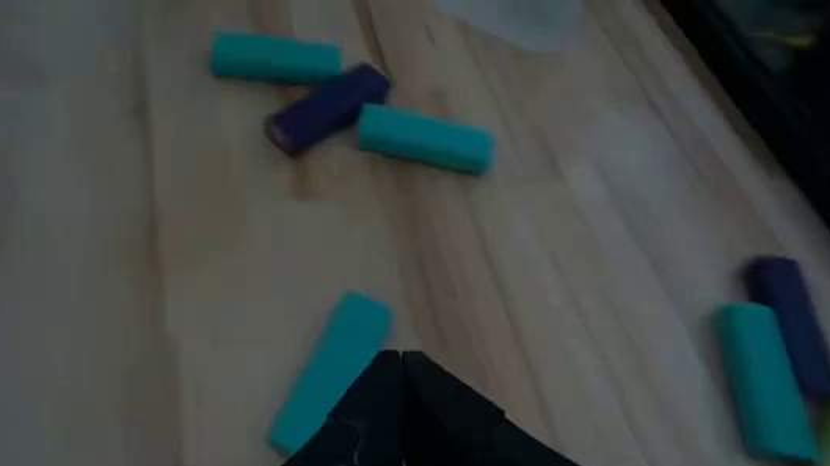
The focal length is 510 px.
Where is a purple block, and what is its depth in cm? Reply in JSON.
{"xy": [323, 112], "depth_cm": 27.9}
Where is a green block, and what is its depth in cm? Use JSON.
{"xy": [766, 393], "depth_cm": 23.4}
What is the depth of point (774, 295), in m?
0.262
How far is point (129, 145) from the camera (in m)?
0.270
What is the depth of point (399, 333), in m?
0.240
